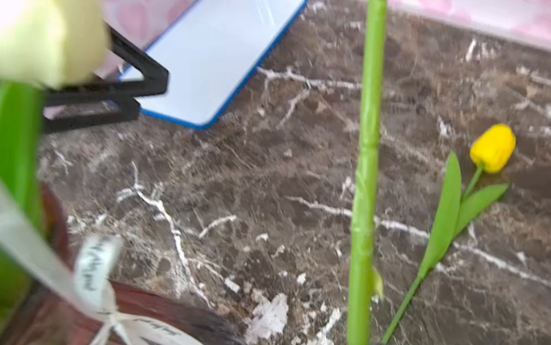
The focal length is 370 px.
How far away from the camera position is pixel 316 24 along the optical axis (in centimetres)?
57.5

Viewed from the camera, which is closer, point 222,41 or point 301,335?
point 301,335

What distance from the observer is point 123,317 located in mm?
202

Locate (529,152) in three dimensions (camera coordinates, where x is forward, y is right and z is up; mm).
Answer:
(342, 264, 19)

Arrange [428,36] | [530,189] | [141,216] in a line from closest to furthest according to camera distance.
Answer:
1. [530,189]
2. [141,216]
3. [428,36]

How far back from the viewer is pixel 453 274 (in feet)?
0.998

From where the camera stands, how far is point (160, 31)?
73.4 cm

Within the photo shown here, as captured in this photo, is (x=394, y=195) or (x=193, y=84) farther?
(x=193, y=84)

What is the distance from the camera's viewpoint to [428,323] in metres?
0.291

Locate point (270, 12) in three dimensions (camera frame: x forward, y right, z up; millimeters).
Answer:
(623, -3, 249)

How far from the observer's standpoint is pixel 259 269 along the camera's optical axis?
36.9cm

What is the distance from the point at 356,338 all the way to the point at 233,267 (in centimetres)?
30.0

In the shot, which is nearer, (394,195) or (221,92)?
(394,195)

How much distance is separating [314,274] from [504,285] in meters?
0.168

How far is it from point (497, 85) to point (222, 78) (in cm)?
37.2

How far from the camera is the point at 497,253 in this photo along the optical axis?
30.0 cm

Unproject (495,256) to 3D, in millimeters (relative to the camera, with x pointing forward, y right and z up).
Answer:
(300, 196, -70)

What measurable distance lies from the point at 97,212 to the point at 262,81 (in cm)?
25.1

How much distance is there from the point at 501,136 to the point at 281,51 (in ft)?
1.104

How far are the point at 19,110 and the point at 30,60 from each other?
0.161 ft

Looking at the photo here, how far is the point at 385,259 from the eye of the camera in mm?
333

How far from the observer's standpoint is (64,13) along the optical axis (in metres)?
0.108

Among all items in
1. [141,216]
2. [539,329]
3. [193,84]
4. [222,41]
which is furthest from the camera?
[222,41]
